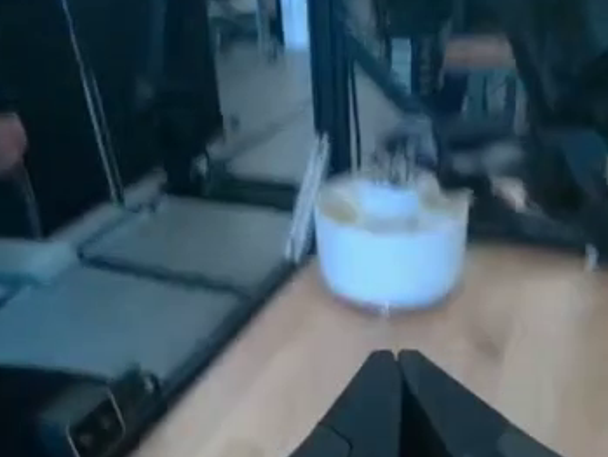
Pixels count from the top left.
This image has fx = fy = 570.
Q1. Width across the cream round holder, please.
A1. About 5.6 inches.

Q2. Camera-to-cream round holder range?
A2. About 20.7 inches.

